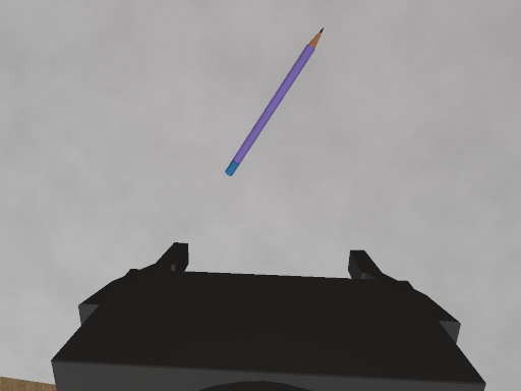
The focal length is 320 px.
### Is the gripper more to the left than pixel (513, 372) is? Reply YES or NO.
YES

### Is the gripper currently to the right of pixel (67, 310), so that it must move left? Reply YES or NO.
YES

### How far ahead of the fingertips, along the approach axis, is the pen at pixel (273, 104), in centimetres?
approximately 11.1 cm

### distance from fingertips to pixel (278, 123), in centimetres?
approximately 13.7 cm

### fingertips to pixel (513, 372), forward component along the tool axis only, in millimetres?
approximately 117 mm

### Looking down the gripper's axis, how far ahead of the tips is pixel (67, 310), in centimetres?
approximately 12.3 cm

